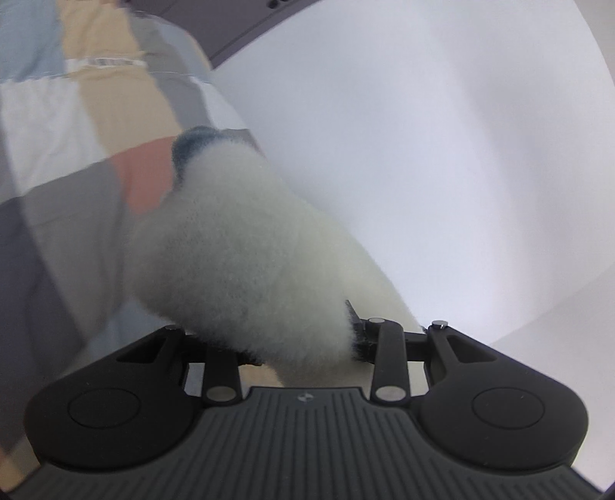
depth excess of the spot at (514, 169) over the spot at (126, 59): 67.6 cm
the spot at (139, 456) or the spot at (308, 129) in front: The spot at (139, 456)
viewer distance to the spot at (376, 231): 131.9 cm
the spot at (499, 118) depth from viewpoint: 101.5 cm
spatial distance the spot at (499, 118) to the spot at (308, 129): 89.5 cm
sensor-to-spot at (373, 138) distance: 117.1 cm
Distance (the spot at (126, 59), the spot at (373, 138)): 100.5 cm
